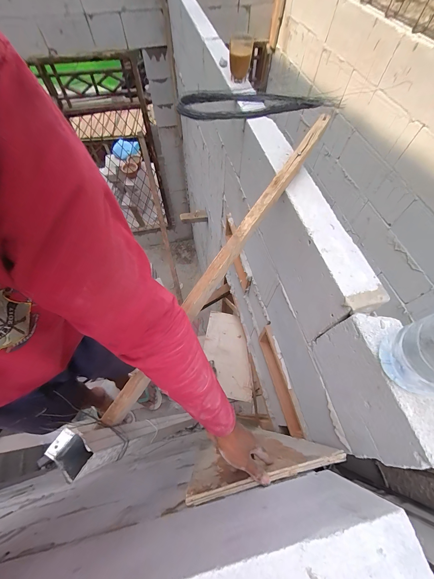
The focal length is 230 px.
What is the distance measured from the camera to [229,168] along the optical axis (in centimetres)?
91.2

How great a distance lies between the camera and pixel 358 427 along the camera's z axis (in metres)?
0.414

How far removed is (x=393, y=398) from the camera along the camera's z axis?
0.320 metres

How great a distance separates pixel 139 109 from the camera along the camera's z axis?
89.82 inches

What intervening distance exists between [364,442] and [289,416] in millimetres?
398

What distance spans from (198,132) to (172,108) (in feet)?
4.160

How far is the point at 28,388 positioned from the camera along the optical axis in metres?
0.329

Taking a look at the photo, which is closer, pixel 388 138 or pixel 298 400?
pixel 298 400

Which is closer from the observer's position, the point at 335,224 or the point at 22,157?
the point at 22,157

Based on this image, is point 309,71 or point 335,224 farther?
point 309,71

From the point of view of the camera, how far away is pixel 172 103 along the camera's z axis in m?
2.215

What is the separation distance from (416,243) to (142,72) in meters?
2.575

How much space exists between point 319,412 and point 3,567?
664 millimetres

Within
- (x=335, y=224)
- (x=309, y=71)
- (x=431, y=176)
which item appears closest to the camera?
(x=335, y=224)

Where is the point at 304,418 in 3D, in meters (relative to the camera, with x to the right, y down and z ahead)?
(0.244, 0.359, 0.644)

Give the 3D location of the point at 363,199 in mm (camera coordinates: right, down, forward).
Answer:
(906, -558, 1432)

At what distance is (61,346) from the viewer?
30.4 centimetres

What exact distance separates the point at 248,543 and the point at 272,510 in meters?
0.079

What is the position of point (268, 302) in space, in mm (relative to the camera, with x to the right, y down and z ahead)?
(174, 44, 774)

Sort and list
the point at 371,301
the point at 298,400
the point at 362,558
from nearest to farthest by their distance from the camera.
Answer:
the point at 362,558 → the point at 371,301 → the point at 298,400

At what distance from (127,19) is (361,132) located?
1811 millimetres

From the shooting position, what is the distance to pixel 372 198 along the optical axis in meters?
1.377

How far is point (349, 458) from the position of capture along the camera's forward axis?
20.83 inches
